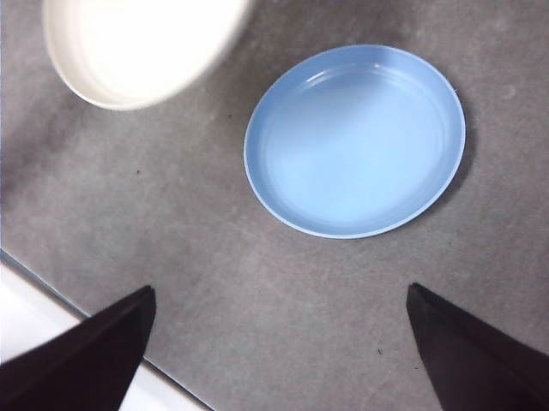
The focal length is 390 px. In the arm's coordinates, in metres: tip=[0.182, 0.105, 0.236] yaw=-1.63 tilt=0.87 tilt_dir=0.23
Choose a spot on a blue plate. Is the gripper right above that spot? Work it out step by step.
Blue plate: at (355, 140)
Going straight down, the gripper lands at: (366, 353)
Offset right in the picture ≈ 0.008 m (as if seen from straight overhead; perspective puts the point's pixel left of the landing spot)
Offset up in the picture ≈ 0.191 m
Picture right, in the arm's axes = (cos(yaw), sin(yaw)) = (cos(-1.63), sin(-1.63)) = (-0.059, -0.998)
Picture up, in the arm's axes = (-sin(yaw), cos(yaw)) = (0.998, -0.059)
Move = offset right × picture right + offset up × picture up = 0.008 × (-0.059, -0.998) + 0.191 × (0.998, -0.059) = (0.190, -0.019) m
Goal = tip + move = (0.182, 0.105) + (0.190, -0.019) = (0.372, 0.086) m
Length of the move = √(0.190² + (-0.019)²) = 0.191 m
Lined up (within 0.02 m)? 0.191 ≥ 0.02, so no
